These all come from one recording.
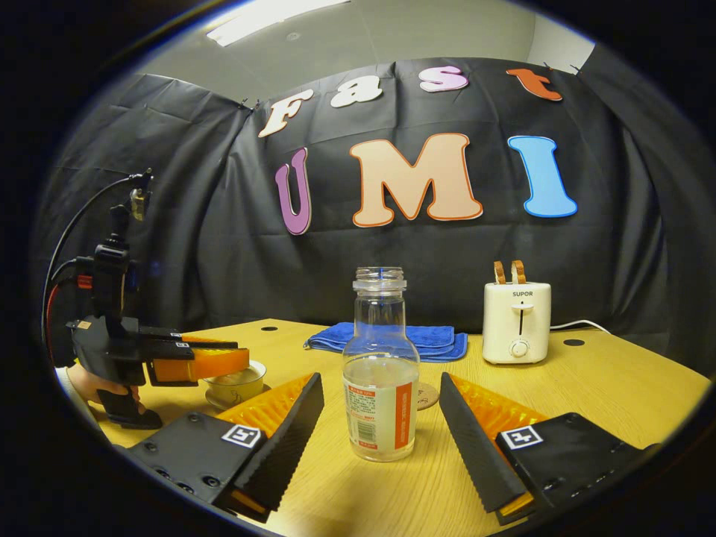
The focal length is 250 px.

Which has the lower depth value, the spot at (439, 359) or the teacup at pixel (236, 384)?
teacup at pixel (236, 384)
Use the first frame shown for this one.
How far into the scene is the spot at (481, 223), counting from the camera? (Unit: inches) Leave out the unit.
21.8
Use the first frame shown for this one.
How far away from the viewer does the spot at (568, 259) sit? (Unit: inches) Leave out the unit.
17.4
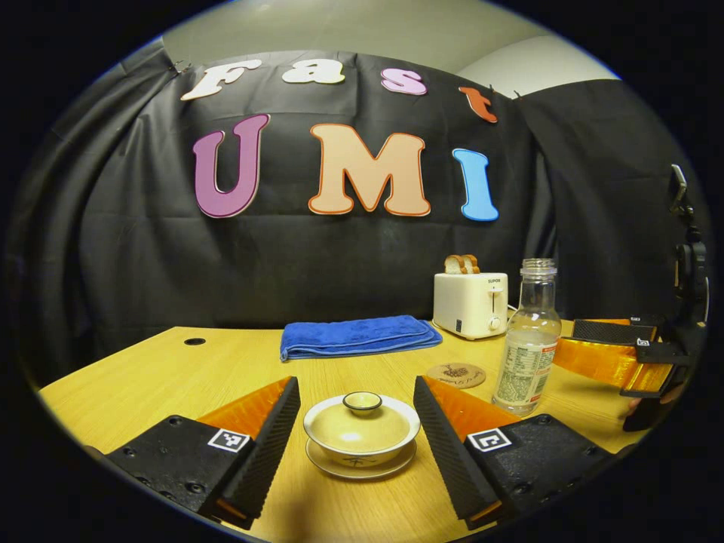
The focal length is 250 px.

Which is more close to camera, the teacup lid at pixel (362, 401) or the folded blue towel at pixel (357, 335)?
teacup lid
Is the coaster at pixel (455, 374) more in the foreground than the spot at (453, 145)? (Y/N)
Y
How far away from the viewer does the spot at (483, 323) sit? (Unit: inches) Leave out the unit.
17.5
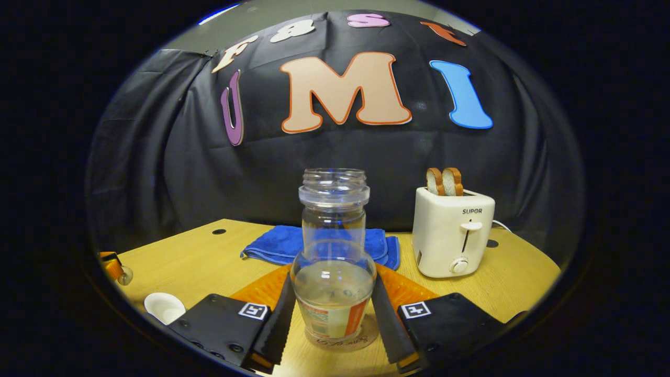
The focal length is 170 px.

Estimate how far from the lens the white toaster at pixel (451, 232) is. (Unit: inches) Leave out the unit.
8.0
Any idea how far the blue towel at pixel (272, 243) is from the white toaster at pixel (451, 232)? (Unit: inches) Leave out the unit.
15.4
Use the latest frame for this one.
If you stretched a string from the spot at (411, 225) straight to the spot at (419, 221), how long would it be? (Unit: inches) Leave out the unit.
5.8
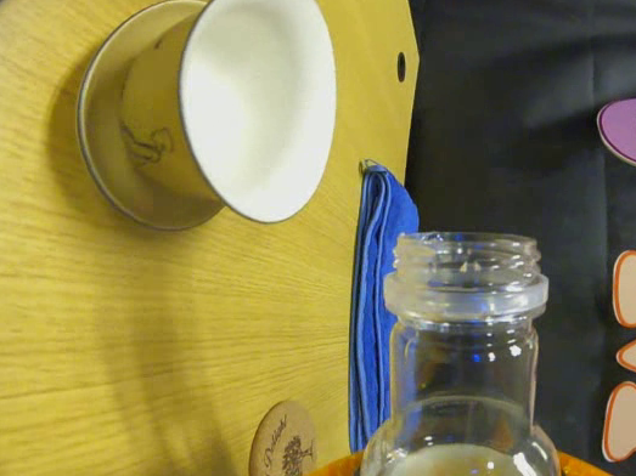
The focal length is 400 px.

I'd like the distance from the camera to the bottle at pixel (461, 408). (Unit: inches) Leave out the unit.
3.2
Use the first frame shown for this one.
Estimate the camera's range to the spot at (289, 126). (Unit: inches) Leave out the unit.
33.7
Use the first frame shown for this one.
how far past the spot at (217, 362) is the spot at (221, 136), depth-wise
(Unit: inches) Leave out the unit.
26.8
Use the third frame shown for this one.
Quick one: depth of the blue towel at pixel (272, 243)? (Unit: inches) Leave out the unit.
15.1
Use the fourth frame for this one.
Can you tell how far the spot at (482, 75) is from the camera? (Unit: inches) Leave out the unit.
24.4
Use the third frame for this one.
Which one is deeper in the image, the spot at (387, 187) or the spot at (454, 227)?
spot at (387, 187)
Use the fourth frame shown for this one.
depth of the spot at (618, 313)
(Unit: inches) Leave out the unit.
16.7
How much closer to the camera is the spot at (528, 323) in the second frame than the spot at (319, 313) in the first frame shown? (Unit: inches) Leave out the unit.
24.4
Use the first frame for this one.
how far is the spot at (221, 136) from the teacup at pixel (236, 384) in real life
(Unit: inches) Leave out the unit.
51.0
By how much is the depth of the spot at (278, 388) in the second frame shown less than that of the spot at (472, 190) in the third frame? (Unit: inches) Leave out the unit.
9.8
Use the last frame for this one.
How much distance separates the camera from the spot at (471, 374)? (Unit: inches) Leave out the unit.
3.2
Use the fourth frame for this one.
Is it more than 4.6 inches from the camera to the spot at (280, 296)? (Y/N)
Y
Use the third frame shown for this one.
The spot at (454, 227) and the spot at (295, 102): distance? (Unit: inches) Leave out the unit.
21.2
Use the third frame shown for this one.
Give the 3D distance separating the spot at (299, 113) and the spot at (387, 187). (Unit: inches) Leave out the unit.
14.0
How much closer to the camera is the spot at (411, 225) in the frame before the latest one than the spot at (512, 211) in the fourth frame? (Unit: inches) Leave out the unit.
3.3
